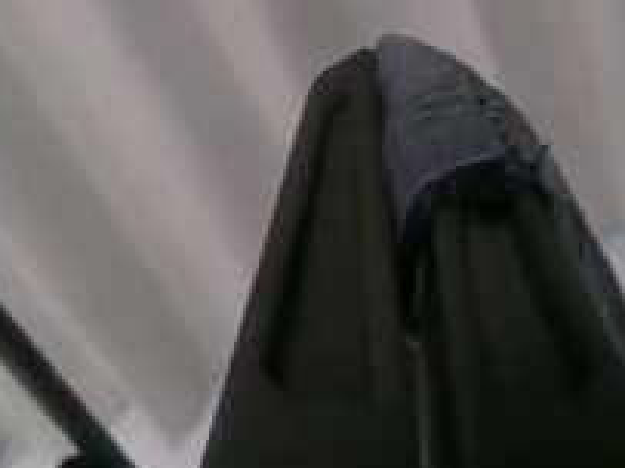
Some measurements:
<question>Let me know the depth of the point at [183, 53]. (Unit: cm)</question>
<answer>119.1 cm.</answer>
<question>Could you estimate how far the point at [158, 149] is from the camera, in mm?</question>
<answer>I'd say 1282 mm.</answer>
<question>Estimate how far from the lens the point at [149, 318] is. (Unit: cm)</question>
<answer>Close to 151.5 cm.</answer>
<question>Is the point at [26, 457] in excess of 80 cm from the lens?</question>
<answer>Yes.</answer>
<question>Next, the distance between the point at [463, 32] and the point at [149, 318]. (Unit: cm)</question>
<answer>roughly 64.5 cm</answer>
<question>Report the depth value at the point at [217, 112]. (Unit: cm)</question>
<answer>Close to 126.5 cm.</answer>
